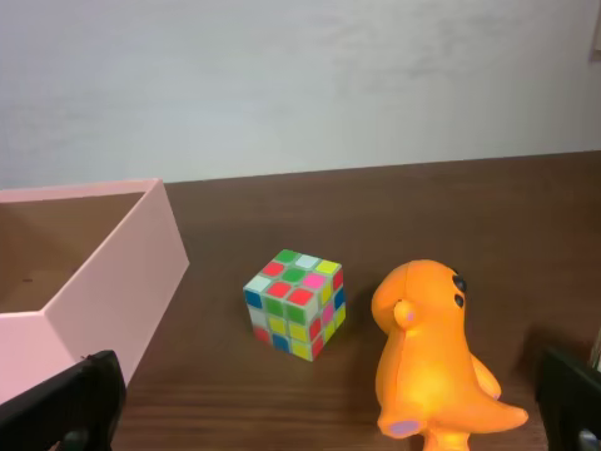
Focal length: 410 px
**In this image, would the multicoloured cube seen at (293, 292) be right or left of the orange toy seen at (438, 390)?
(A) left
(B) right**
A

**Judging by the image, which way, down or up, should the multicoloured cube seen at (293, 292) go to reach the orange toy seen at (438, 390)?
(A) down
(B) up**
A

